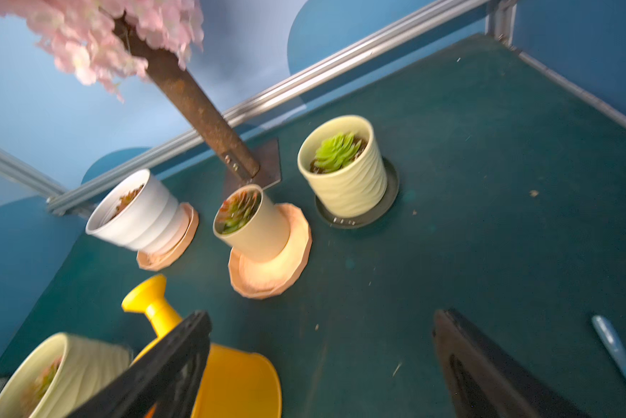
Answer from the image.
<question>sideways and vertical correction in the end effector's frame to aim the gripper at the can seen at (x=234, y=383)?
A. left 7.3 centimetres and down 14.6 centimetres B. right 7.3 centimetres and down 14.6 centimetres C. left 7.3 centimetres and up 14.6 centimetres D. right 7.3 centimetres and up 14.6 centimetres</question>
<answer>A. left 7.3 centimetres and down 14.6 centimetres</answer>
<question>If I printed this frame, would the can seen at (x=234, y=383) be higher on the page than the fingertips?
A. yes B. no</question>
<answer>B. no</answer>
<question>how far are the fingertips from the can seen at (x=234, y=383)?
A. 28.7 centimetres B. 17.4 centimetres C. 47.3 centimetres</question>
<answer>B. 17.4 centimetres</answer>
